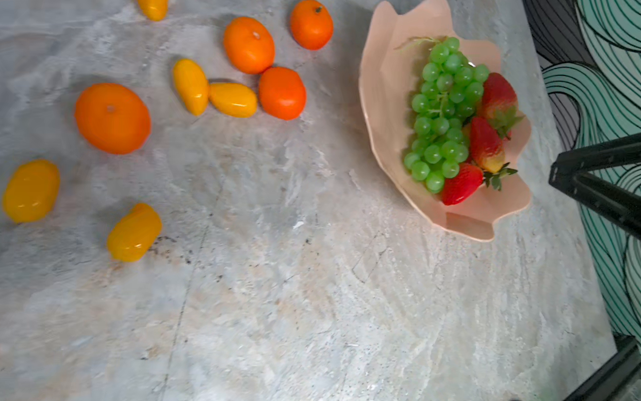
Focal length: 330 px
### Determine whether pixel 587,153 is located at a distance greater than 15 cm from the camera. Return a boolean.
True

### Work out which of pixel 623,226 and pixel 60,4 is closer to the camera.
Pixel 623,226

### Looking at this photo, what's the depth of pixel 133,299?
23.3 cm

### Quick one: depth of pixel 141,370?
22.4 cm

